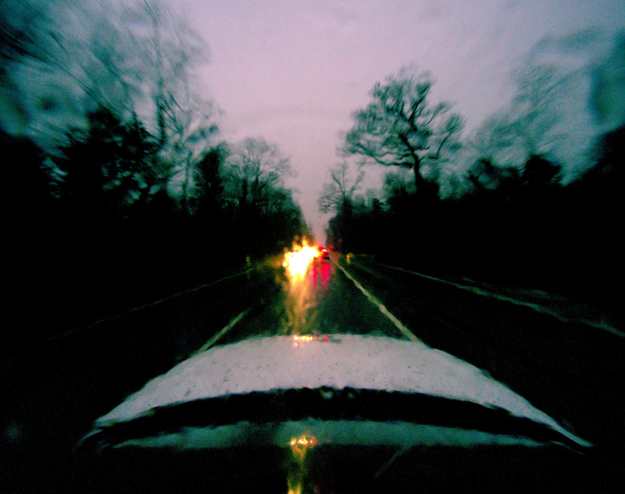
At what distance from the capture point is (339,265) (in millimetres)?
18582

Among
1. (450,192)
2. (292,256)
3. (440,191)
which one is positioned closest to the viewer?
(440,191)

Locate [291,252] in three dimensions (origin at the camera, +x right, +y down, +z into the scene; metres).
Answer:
(-4.23, 1.19, 39.68)

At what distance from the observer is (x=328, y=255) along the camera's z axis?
23.1 meters

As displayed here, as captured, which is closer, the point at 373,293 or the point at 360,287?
the point at 373,293

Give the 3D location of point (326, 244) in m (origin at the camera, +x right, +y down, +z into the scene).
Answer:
(0.97, -0.10, 23.22)

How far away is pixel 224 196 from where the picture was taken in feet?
102

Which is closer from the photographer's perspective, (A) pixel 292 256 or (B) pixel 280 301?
(B) pixel 280 301

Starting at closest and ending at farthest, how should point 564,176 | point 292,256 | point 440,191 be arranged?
point 564,176
point 440,191
point 292,256

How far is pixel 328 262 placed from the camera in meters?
23.1

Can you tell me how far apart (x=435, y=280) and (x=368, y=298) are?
5.08m

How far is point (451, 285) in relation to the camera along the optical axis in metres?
9.45

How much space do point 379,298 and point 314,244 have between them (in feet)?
54.8

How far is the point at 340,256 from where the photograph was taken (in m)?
19.6

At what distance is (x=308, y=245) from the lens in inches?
912

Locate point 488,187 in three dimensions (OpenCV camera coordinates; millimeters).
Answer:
(17893, -5969, 24400)

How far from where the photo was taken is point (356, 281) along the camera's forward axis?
1019 cm

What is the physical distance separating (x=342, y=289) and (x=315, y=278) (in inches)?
587

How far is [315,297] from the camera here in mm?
6960

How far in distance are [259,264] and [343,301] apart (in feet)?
57.8

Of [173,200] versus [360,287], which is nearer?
[360,287]

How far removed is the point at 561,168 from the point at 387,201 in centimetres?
2467

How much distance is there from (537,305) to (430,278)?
4.81m
